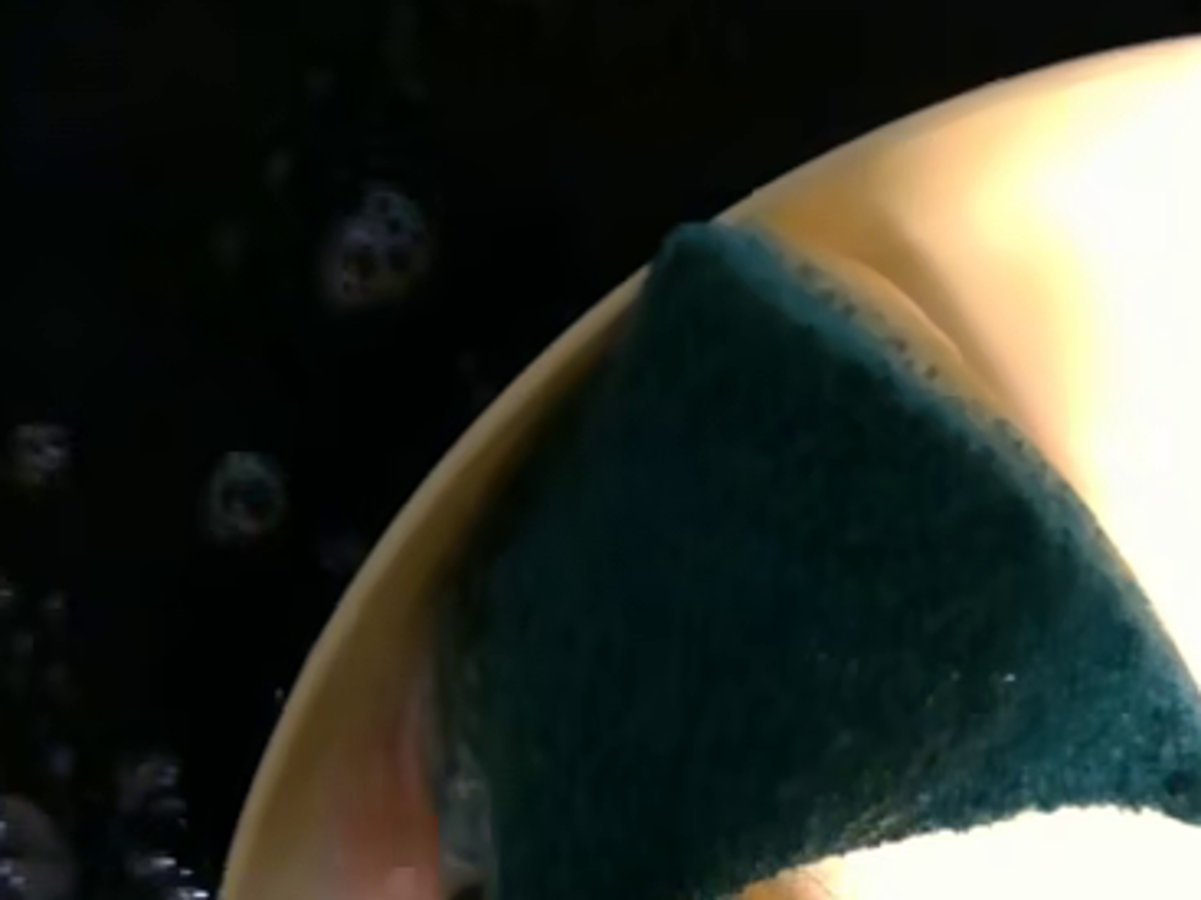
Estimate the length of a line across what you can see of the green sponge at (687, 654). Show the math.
Physical size ~ 6.1 cm
Edge pixels: (454, 764), (1058, 480)
Size in pixels = sqrt((1058 - 454)**2 + (764 - 480)**2) = 667 px
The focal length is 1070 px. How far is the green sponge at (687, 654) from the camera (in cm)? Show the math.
Distance from the camera = focal length * physical size / size in pixels = 1070 * 6.1 / 667 = 9.8 cm
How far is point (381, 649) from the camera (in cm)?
9.5
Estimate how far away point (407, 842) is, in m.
0.099
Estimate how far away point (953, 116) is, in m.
0.089
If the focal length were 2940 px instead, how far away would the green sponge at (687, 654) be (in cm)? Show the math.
Distance from the camera = focal length * physical size / size in pixels = 2940 * 6.1 / 667 = 26.9 cm
